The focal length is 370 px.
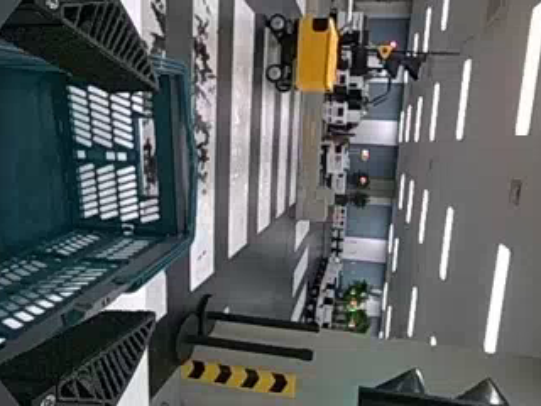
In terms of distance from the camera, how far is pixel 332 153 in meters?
8.850

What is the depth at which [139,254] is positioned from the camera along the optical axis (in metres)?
0.382

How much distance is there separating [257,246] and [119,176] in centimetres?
383.8

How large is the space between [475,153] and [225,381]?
4.385 m

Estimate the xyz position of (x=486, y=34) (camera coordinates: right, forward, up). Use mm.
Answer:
(2988, 4835, 2338)

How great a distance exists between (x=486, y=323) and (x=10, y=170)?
188.44 inches

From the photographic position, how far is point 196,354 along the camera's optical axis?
2.625m

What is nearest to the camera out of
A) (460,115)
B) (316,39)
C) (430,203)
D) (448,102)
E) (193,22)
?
(193,22)

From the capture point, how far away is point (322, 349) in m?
2.765

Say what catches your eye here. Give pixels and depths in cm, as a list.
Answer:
- crate (181, 153): 41.1 cm

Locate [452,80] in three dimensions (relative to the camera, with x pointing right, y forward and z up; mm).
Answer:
(3363, 6520, 2272)

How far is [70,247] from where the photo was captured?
15.84 inches

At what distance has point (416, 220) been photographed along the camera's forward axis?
896.2 cm

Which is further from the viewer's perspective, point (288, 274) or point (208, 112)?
point (288, 274)

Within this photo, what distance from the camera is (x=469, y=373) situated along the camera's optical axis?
2470 mm

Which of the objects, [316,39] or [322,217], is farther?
[322,217]

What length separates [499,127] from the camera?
4.121m

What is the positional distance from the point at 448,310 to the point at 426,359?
131.91 inches
